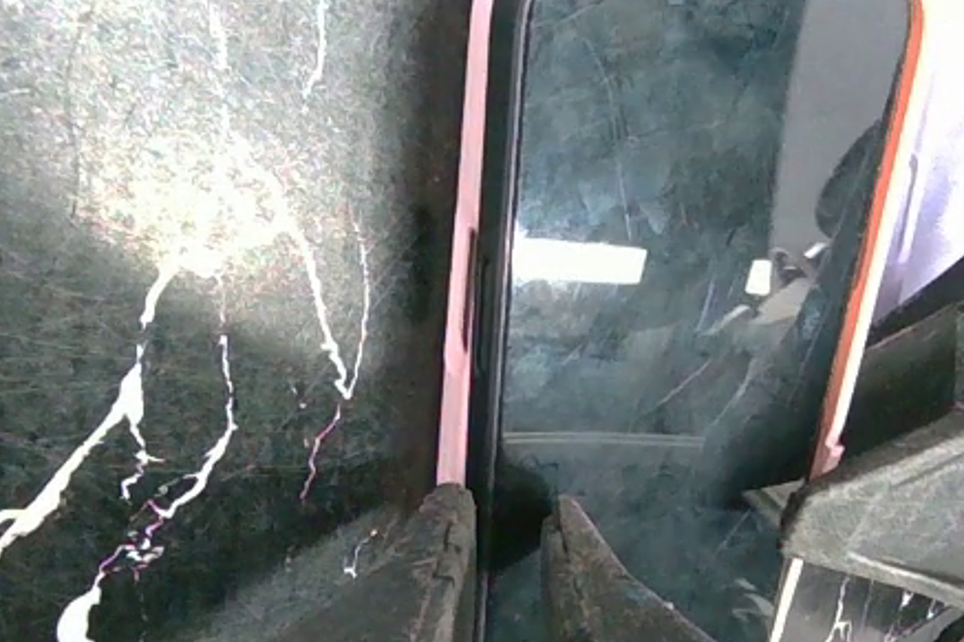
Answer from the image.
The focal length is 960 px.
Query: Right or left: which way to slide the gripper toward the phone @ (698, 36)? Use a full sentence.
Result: The side of the gripper that the phone @ (698, 36) is on is the right.
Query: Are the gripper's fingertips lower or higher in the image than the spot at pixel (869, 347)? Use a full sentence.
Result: The gripper's fingertips are lower in the image.
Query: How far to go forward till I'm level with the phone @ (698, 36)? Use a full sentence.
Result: Looking down the gripper's axis, the fingertips are behind the phone @ (698, 36) by 3.5 cm.
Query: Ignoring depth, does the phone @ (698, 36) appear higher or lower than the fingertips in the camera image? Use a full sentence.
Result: In the camera image, the phone @ (698, 36) appears higher than the fingertips.
